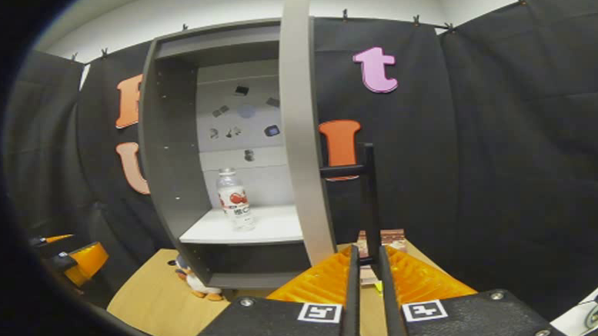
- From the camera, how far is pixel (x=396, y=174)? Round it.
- About 34 in
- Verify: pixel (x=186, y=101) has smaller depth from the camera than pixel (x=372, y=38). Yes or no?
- Yes
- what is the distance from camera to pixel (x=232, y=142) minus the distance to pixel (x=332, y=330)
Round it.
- About 27 in
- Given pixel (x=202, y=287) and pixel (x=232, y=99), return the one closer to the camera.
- Pixel (x=202, y=287)
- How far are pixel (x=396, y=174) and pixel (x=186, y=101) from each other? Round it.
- About 31 in
